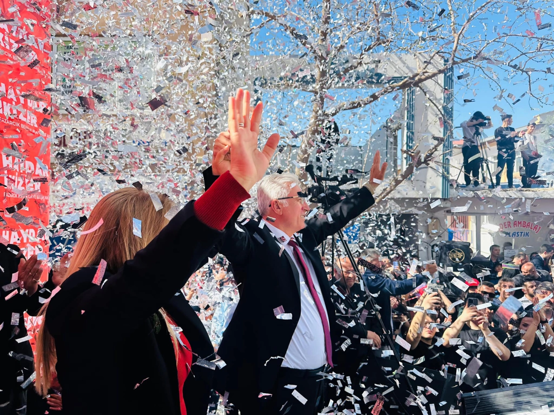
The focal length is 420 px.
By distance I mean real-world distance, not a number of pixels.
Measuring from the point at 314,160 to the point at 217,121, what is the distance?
81 centimetres

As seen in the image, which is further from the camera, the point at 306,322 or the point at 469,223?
the point at 469,223

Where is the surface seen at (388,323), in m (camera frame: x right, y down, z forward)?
(0.77, 0.80, 2.89)

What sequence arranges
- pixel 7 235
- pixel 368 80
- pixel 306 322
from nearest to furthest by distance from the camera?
pixel 306 322, pixel 7 235, pixel 368 80

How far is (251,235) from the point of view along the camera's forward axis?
2215mm

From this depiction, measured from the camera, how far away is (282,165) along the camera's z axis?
3254 millimetres

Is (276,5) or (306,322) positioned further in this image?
(276,5)

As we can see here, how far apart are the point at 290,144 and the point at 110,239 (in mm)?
2266

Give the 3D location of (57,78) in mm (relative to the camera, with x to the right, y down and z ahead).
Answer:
(-1518, -897, 2914)

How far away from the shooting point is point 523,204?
10.2 ft

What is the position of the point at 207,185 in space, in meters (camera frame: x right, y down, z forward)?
(-0.17, -0.06, 1.05)

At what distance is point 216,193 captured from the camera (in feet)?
2.70

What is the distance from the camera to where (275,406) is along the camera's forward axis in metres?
2.04

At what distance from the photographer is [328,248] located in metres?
3.32

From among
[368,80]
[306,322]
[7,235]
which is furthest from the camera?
[368,80]

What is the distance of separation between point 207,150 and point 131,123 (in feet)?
1.86

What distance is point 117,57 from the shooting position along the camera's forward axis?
2.89 m

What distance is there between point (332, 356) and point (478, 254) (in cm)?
150

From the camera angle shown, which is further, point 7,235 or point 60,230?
point 60,230

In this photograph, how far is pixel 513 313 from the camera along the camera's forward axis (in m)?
2.98

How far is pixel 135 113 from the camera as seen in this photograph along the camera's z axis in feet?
9.86

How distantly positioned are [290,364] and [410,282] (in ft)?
3.93

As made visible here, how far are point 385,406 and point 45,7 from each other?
3.56 metres
